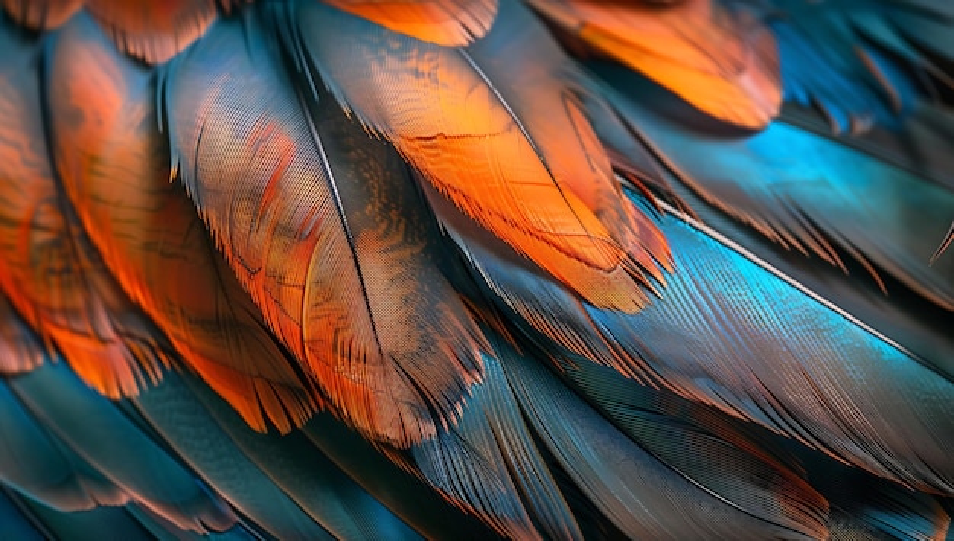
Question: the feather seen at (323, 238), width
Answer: 17 mm

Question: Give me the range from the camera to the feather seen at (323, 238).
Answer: 106 mm

